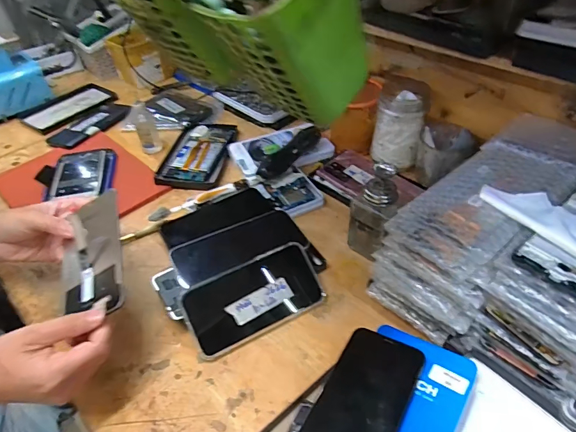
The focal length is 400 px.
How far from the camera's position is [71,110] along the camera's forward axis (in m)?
0.819

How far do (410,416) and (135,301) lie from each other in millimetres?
322

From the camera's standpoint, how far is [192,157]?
652 millimetres

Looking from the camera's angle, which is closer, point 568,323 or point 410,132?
point 568,323

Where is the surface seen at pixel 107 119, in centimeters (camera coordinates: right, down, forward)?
(-34.3, -18.4, 76.6)

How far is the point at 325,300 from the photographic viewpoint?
465mm

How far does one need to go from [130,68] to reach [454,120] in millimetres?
673

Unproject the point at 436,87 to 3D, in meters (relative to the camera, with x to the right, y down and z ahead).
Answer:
(0.211, -0.183, 0.575)

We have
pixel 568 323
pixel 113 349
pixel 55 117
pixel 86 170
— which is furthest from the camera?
pixel 55 117

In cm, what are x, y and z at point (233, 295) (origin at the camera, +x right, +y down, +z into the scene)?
(-6.0, 8.6, 43.8)

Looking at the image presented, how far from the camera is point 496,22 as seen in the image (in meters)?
0.437

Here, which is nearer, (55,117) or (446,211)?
(446,211)

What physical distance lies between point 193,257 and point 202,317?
0.282 feet

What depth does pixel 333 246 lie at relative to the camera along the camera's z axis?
527 mm

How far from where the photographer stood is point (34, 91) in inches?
31.80

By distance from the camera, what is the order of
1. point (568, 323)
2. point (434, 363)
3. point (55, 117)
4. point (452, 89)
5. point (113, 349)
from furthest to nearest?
point (55, 117)
point (452, 89)
point (113, 349)
point (434, 363)
point (568, 323)

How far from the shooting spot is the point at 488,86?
516 mm

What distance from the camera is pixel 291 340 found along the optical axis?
0.433 metres

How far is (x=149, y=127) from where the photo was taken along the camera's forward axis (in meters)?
0.668

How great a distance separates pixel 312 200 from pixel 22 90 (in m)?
0.634

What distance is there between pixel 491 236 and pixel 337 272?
0.185 meters

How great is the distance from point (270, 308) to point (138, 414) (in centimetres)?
16.2

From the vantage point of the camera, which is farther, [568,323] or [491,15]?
[491,15]
